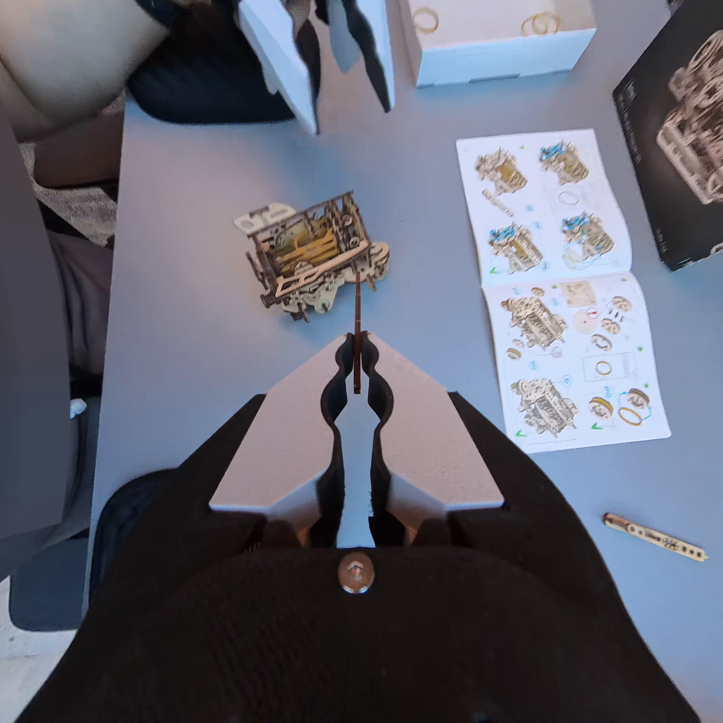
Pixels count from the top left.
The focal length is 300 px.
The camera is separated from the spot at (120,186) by 11.6 in.
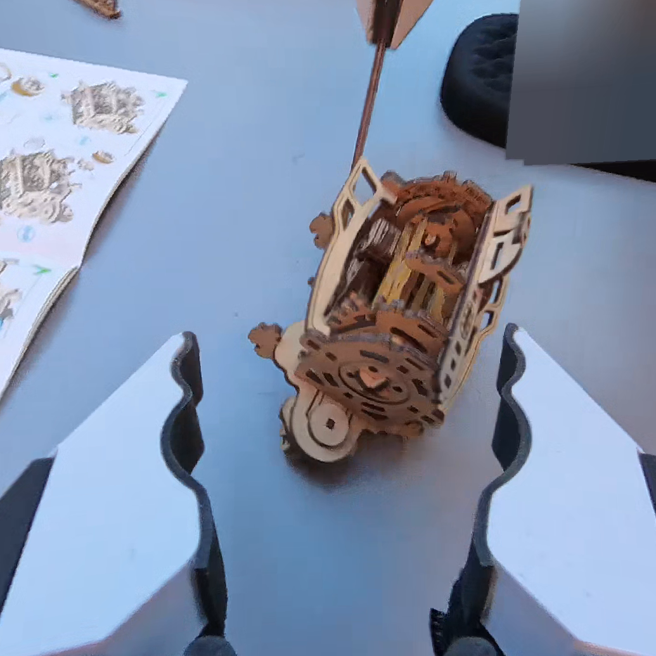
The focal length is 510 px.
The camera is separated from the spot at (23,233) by 10.1 in.
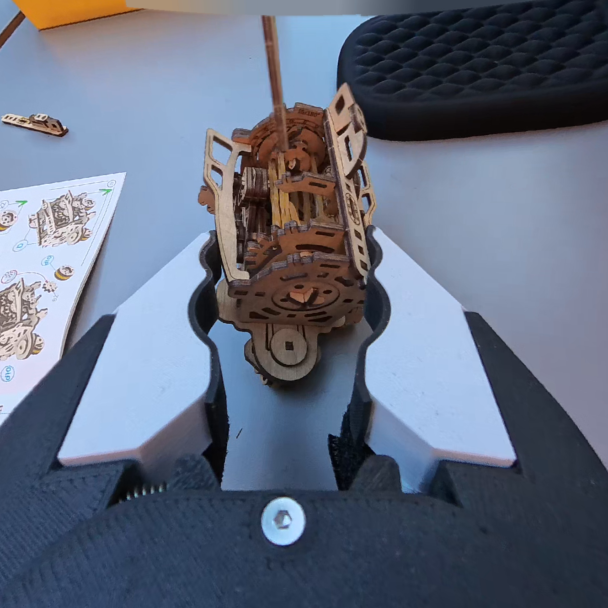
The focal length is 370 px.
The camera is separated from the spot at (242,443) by 6.4 in.
